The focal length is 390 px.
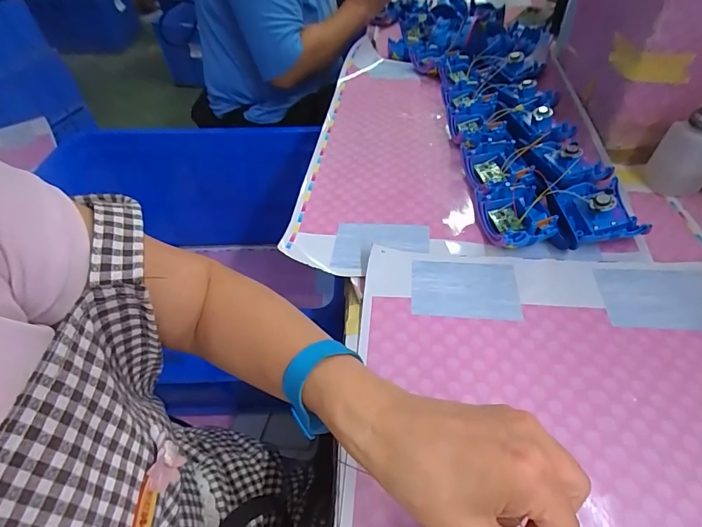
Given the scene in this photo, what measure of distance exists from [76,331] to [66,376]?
0.02 m

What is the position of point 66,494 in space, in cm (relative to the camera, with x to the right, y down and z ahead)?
(-12.2, 9.9, 18.0)

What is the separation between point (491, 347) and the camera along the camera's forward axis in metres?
0.36

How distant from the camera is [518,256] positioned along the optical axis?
0.43 metres

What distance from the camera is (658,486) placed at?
0.28 metres

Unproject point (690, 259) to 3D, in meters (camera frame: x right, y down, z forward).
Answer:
(0.377, -0.004, 0.413)

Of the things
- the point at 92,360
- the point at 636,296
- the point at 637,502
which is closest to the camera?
the point at 92,360

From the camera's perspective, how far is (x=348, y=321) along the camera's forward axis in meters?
0.40

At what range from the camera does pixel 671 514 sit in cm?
26.7

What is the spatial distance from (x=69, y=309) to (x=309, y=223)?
306mm

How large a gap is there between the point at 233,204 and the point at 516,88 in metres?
0.65

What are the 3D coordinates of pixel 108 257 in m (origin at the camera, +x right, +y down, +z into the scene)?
(-0.132, -0.004, 0.224)

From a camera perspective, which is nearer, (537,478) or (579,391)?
(537,478)

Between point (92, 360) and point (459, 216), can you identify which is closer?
point (92, 360)

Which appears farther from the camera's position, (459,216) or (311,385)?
(459,216)

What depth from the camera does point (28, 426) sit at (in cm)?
17.5

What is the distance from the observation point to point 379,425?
8.40 inches

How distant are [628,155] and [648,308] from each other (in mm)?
260

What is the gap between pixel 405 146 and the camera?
1.880 feet

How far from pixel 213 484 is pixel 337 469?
0.532 ft

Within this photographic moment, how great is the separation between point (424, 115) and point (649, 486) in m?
0.56

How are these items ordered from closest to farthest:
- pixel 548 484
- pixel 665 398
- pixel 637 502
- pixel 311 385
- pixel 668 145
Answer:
pixel 548 484
pixel 311 385
pixel 637 502
pixel 665 398
pixel 668 145

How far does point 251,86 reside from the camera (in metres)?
0.87
